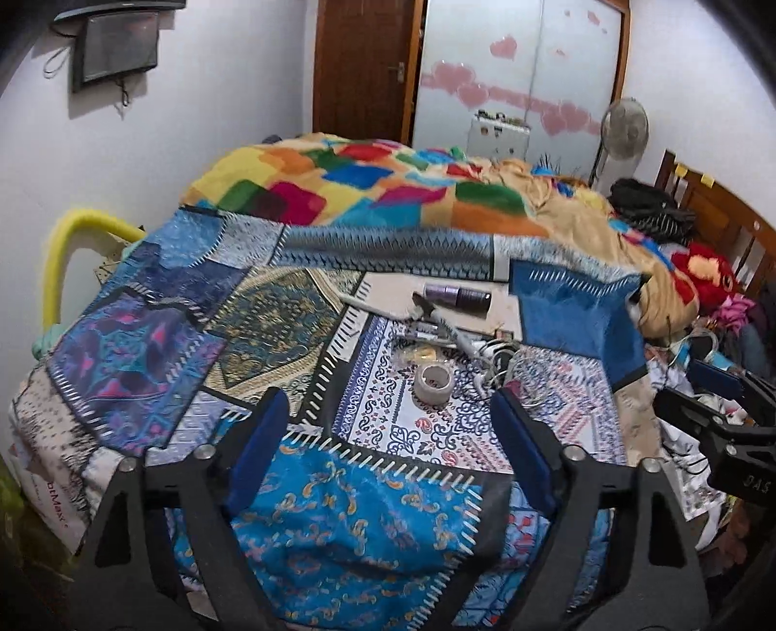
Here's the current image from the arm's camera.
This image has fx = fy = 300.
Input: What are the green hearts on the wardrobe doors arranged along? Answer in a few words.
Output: The hearts are pink, along a pink band.
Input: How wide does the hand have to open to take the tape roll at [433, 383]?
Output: It's about 3.8 cm across.
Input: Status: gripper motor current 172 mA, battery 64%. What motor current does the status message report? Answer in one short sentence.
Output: The gripper motor current is 172 mA.
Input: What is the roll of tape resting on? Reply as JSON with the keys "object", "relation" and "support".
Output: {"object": "roll of tape", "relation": "on", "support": "patchwork cloth"}
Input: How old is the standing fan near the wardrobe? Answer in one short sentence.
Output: I can't tell the fan's age from a photo.
